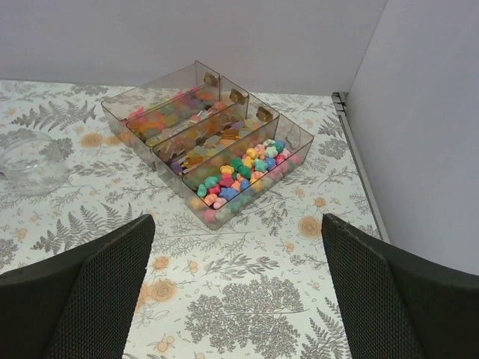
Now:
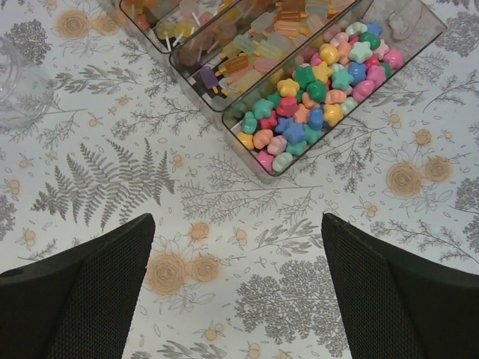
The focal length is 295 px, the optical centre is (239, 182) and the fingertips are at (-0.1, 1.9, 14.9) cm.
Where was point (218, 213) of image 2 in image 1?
[177, 250]
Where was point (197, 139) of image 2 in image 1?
[165, 203]
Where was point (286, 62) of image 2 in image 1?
[224, 153]
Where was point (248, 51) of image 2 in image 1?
[203, 154]
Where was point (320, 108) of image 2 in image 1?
[247, 181]
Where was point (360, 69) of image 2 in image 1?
[272, 161]
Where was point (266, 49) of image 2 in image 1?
[213, 152]
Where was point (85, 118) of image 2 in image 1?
[88, 190]
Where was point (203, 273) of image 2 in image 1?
[161, 294]
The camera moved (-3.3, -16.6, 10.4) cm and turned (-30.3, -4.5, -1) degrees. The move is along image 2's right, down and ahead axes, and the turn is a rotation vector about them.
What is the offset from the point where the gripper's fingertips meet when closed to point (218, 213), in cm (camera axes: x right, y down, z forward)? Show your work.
Same point in image 1: (177, 250)
Lens distortion: small
With the camera's turn undone = (177, 250) rotated by (30.3, 4.5, 1) degrees = (201, 89)
Parallax in y = 89 - 213 = -124 px
Pixels from centre = 89 - 182 = -93 px
Depth = (focal length * move down - pixels from centre * move ahead) / parallax = (295 * (-16.6) - (-93) * 10.4) / (-124) = (-4897 - (-967.2)) / (-124) = -3929.8 / (-124) = 31.7 cm
Right of the camera = (x - centre x) * depth / focal length = (218 - 239) * 31.7 / 295 = -2.3 cm
Down from the camera = (y - centre y) * depth / focal length = (213 - 182) * 31.7 / 295 = 3.3 cm
Offset = (right, down, depth) - fingertips = (-2.3, 3.3, 31.7) - (-0.1, 1.9, 14.9) = (-2.2, 1.4, 16.8) cm
Between the fingers? no
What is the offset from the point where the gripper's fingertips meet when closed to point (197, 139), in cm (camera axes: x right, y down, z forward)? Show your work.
Same point in image 1: (165, 203)
Lens distortion: small
With the camera's turn undone = (165, 203) rotated by (30.3, 4.5, 1) degrees = (184, 36)
Parallax in y = 36 - 139 = -103 px
Pixels from centre = 36 - 182 = -146 px
Depth = (focal length * move down - pixels from centre * move ahead) / parallax = (295 * (-16.6) - (-146) * 10.4) / (-103) = (-4897 - (-1518.4)) / (-103) = -3378.6 / (-103) = 32.8 cm
Right of the camera = (x - centre x) * depth / focal length = (197 - 239) * 32.8 / 295 = -4.7 cm
Down from the camera = (y - centre y) * depth / focal length = (139 - 182) * 32.8 / 295 = -4.8 cm
Offset = (right, down, depth) - fingertips = (-4.7, -4.8, 32.8) - (-0.1, 1.9, 14.9) = (-4.6, -6.7, 17.9) cm
Between the fingers? no
